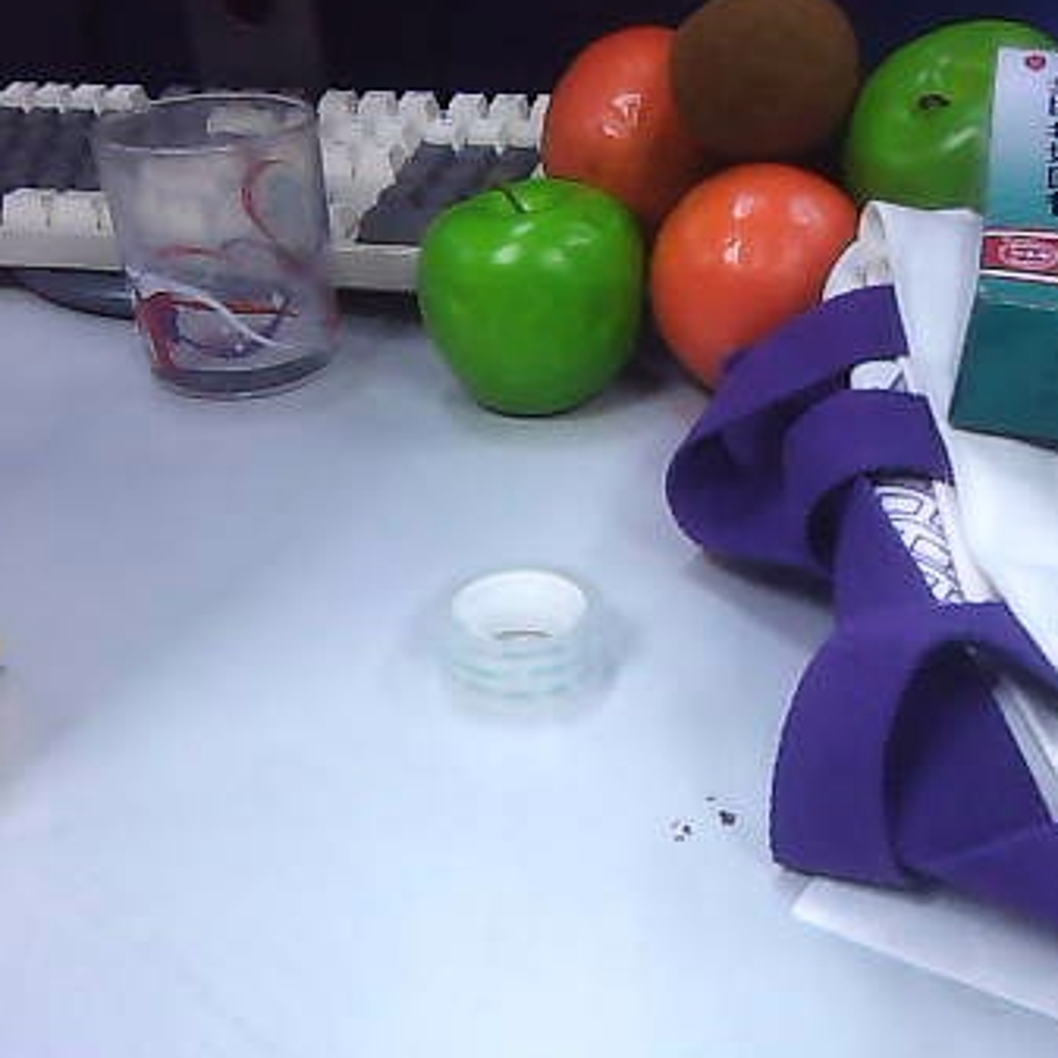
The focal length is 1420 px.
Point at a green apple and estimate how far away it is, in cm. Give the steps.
Pixel: (535, 290)
Endpoints: (530, 180), (530, 415)
Apparent size = 415 − 180 = 235 px
Actual size ≈ 7.9 cm
Depth = focal length × actual size / apparent size = 1420 × 7.9 / 235 = 47.7 cm
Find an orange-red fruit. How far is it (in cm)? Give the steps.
Pixel: (758, 271)
Endpoints: (658, 322), (835, 182)
Apparent size = √((835 − 658)² + (322 − 182)²) = 226 px
Actual size ≈ 7.3 cm
Depth = focal length × actual size / apparent size = 1420 × 7.3 / 226 = 45.9 cm
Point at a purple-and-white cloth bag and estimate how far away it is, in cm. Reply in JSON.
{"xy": [1056, 720], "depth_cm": 28.6}
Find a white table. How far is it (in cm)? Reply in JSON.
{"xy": [334, 999], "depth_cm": 28.9}
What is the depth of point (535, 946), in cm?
29.9
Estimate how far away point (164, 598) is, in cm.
42.0
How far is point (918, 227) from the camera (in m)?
0.43
